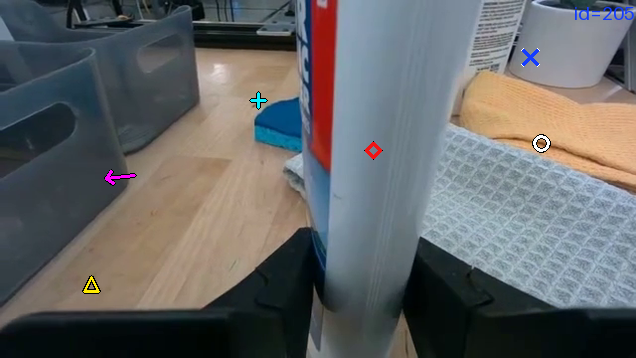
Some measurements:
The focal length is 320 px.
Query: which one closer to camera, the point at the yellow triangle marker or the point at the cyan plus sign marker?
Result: The point at the yellow triangle marker, it seems.
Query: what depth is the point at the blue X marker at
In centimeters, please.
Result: Its depth is about 35.5 centimeters.
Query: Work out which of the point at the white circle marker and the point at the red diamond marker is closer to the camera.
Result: The point at the red diamond marker is in front.
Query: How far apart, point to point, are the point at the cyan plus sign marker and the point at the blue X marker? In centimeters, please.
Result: They're about 30.4 centimeters apart.
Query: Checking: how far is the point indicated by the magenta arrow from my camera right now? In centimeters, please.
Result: Somewhere near 18.8 centimeters.
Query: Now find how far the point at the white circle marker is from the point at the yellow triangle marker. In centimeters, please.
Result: The distance is about 25.0 centimeters.
